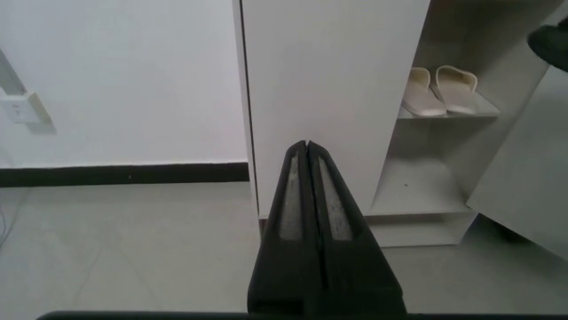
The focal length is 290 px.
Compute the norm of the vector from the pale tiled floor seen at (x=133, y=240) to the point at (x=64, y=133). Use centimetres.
30.6 cm.
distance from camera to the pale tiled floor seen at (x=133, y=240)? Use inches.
26.4 in.
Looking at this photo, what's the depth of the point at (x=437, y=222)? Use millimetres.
675 mm.
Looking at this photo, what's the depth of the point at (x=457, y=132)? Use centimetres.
61.4 cm.
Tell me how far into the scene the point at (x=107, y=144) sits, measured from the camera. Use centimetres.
71.4 cm.
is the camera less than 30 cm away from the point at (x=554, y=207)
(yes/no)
No.
